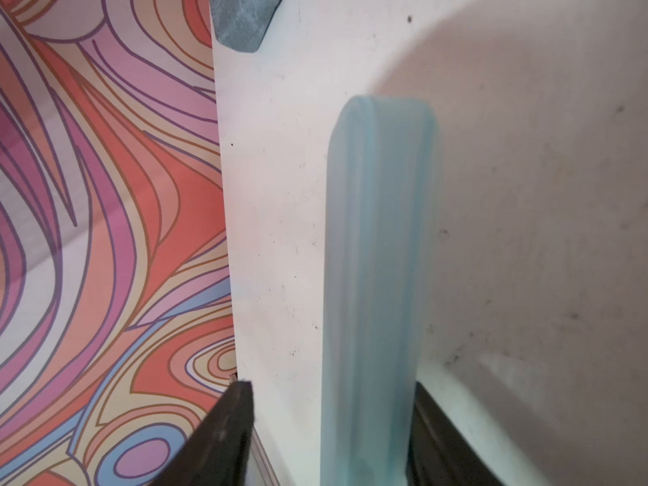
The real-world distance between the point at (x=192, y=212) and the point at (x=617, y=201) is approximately 44 cm.
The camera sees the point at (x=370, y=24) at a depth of 12 cm.
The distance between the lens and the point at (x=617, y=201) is 6 cm.
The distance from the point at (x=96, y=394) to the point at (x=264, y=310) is 31 cm.
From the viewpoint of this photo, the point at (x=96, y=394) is 39 cm away.
